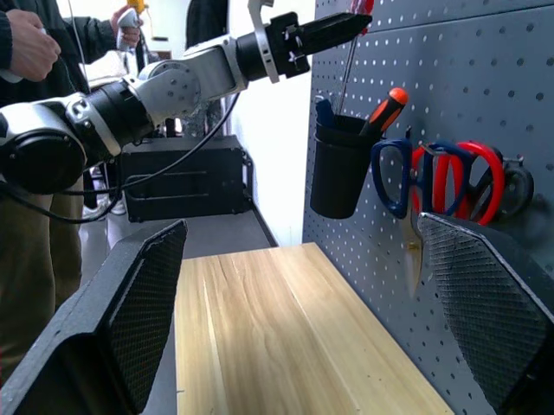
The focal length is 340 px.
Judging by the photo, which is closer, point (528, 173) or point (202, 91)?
point (528, 173)

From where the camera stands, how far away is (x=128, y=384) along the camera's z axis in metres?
0.064

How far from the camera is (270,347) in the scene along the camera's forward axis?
45.4 cm

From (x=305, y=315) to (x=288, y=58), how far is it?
1.196ft

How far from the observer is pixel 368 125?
0.374 m

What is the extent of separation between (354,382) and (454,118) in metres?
0.319

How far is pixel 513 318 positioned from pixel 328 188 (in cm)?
35.0

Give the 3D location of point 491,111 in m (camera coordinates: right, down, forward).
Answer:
(0.189, -0.082, 0.293)

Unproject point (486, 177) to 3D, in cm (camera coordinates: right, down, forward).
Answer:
(17.6, -2.3, 27.9)

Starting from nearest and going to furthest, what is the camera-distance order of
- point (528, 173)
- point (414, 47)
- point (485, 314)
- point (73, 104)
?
point (485, 314), point (528, 173), point (73, 104), point (414, 47)

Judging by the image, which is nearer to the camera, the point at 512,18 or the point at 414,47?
the point at 512,18

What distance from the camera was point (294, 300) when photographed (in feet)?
1.808

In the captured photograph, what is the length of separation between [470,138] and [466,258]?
0.283 m

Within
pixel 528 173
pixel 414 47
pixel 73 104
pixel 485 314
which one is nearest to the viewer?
pixel 485 314

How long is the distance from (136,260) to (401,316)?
0.461 metres

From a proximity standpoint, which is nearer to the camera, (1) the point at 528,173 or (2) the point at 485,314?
(2) the point at 485,314

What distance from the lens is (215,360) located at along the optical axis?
0.431 metres

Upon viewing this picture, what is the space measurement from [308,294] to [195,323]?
189 millimetres

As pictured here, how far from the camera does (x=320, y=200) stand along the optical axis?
1.418ft

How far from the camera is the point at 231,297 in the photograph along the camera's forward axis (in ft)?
1.827

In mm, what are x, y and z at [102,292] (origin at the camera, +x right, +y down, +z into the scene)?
(-32, 16, 62)

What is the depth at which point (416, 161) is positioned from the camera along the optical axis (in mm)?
306

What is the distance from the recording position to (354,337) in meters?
0.474
